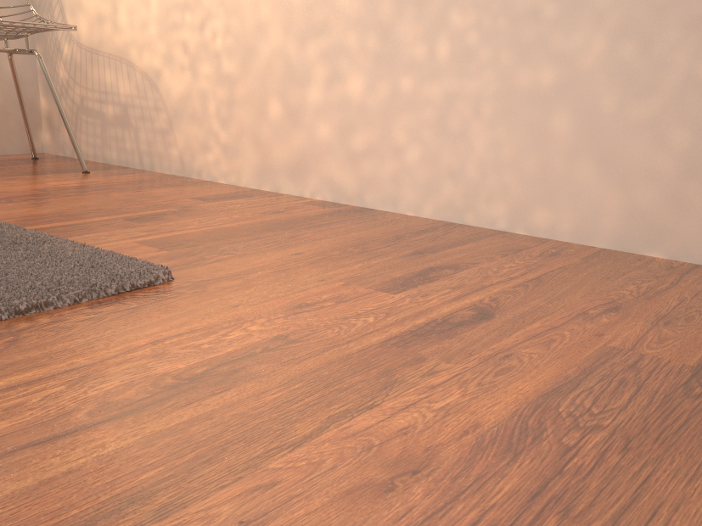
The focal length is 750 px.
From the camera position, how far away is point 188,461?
2.30 feet

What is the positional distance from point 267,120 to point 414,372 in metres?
1.56

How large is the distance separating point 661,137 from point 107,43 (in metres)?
1.97

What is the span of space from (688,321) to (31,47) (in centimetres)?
271

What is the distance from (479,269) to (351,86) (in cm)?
85

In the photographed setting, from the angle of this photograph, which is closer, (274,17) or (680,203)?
(680,203)

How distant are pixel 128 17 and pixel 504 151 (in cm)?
150

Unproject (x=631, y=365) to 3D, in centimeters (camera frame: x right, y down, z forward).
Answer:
(38, 14, 101)

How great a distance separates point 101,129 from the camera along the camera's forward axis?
2.88 metres

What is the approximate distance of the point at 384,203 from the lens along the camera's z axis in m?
2.14

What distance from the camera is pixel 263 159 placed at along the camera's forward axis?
2401 mm

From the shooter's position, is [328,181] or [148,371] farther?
[328,181]

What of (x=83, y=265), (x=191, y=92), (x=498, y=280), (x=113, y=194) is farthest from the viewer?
(x=191, y=92)

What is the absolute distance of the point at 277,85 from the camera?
2.31m

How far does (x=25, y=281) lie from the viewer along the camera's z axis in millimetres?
1202

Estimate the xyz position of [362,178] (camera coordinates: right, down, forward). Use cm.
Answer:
(3, -24, 218)

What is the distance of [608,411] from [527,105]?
1.14m

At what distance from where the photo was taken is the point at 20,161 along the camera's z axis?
2.83 meters

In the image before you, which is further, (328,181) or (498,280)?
(328,181)

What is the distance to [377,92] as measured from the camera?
2.10 m

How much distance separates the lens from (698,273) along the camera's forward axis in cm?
157

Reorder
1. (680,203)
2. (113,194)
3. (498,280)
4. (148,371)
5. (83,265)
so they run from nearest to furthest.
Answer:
1. (148,371)
2. (83,265)
3. (498,280)
4. (680,203)
5. (113,194)

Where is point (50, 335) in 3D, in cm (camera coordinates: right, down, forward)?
(-41, 10, 103)
